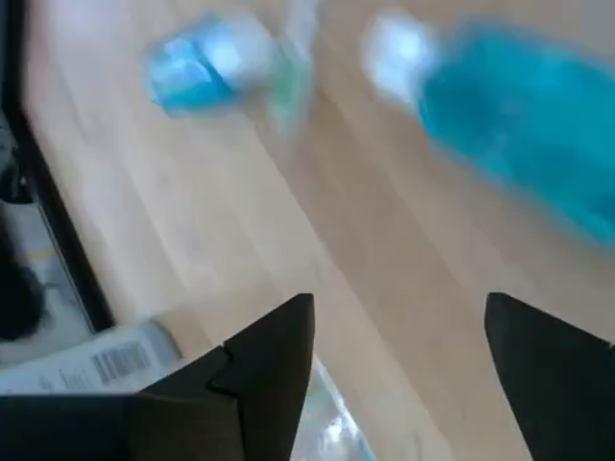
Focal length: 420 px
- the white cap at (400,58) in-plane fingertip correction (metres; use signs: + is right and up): 0.004, 0.064
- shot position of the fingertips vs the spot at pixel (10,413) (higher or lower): higher
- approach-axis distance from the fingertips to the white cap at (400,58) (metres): 0.059
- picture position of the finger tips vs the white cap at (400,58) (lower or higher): lower
